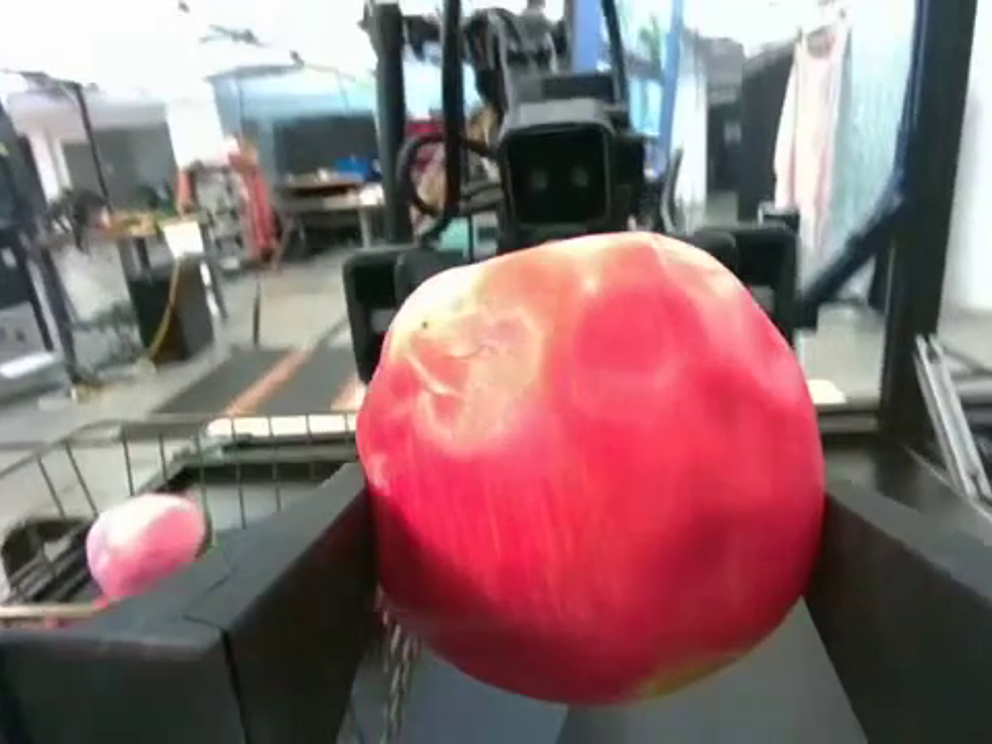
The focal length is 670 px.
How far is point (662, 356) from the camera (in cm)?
8.5
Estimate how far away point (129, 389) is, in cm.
336.7
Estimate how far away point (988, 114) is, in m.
3.388
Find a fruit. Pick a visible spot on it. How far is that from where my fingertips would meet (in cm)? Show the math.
Where the fingertips would meet: pixel (588, 495), depth ~ 11.0 cm
Fruit: pixel (587, 432), depth ~ 8.3 cm
Ahead = object depth - fingertip depth = 8.3 - 11.0 = -2.7 cm
Right of the fingertips ~ -0.3 cm
Down from the fingertips ~ -1.2 cm
Straight-line distance = sqrt(ahead**2 + right**2 + down**2) = sqrt((-2.7)**2 + (-0.3)**2 + (-1.2)**2) = 3.0 cm
